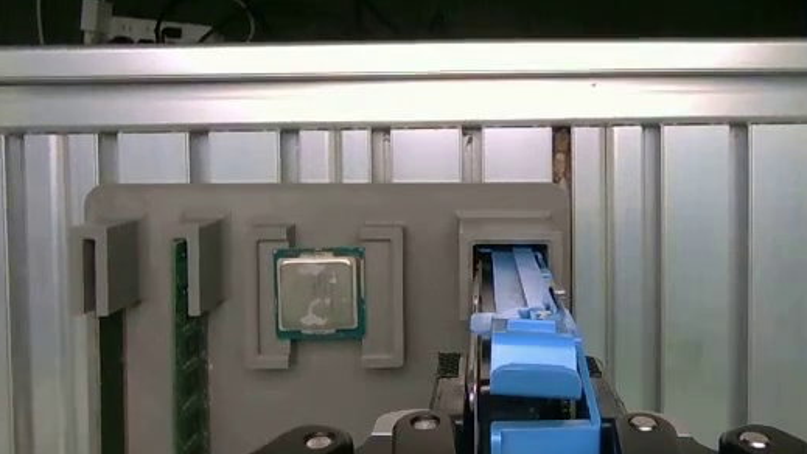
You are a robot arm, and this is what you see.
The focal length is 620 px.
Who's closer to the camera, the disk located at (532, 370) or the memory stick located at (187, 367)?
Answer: disk
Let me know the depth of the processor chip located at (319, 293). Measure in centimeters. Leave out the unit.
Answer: 24.9
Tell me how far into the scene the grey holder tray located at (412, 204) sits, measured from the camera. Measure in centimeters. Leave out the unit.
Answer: 26.1
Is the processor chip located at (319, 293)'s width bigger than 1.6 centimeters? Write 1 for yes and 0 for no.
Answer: 1
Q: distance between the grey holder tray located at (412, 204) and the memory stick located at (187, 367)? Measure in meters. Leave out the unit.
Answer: 0.111
